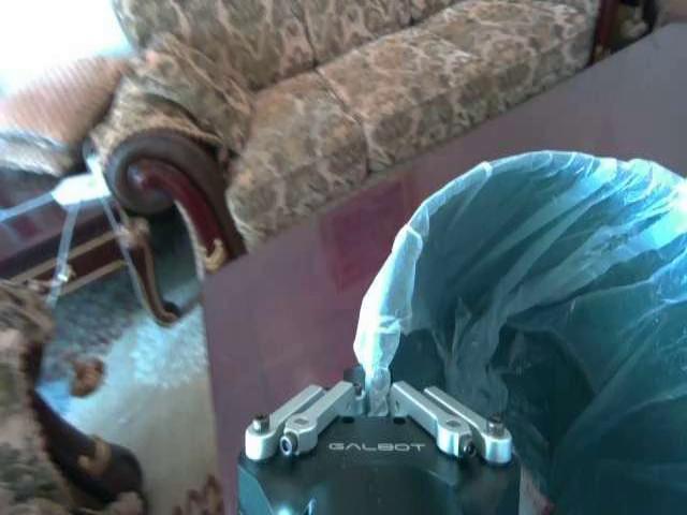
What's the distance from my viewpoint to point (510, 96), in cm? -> Approximately 144.0 centimeters.
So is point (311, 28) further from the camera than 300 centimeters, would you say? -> No.
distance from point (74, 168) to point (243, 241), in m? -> Approximately 0.674 meters.
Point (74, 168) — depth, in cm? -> Approximately 132.8 centimeters.
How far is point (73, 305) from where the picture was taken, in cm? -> Approximately 168.5 centimeters.
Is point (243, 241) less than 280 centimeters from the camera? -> Yes.
